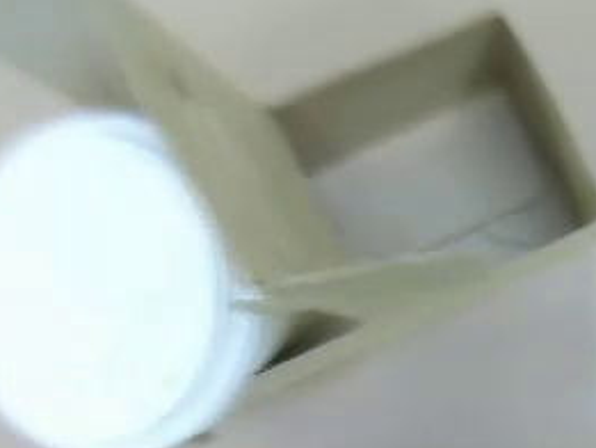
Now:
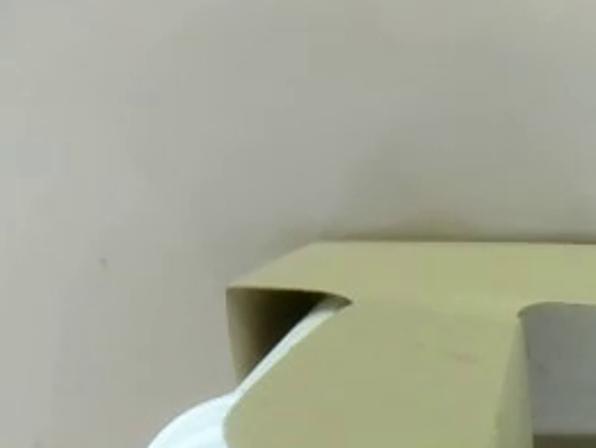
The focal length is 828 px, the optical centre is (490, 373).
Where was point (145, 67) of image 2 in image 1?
hidden
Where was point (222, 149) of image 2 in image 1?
hidden
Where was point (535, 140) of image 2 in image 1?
hidden
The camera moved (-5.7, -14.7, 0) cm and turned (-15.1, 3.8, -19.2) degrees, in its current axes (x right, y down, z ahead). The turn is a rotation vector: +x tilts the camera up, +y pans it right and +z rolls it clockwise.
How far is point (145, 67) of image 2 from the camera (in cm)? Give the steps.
Match in image 1: hidden, so can't triangulate
Estimated depth ~ 31.3 cm
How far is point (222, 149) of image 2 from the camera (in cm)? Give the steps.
Match in image 1: hidden, so can't triangulate
Estimated depth ~ 32.2 cm
